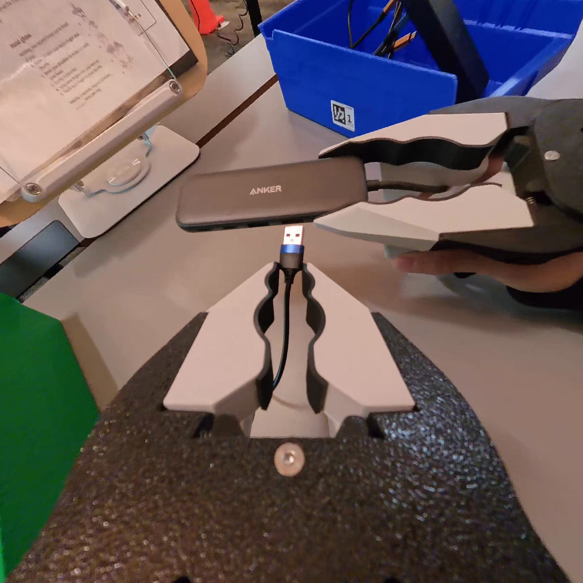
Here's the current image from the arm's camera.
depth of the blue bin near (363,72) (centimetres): 25.4
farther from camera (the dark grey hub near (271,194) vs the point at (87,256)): point at (87,256)
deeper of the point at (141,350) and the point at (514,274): point at (141,350)
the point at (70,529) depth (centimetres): 4.3
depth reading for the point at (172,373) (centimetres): 7.2
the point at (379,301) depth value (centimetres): 23.8
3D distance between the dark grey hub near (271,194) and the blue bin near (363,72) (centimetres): 21.5
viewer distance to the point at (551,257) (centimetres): 11.4
